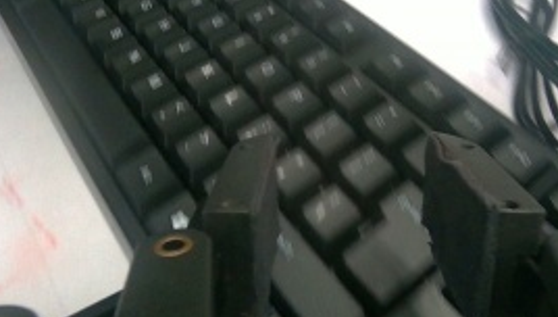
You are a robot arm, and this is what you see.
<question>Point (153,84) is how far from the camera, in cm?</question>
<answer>17.9 centimeters</answer>
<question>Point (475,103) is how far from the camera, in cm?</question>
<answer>15.6 centimeters</answer>
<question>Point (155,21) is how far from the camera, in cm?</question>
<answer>20.1 centimeters</answer>
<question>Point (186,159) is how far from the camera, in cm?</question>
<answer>15.5 centimeters</answer>
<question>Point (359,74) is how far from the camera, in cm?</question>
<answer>16.9 centimeters</answer>
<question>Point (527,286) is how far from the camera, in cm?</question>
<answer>7.1 centimeters</answer>
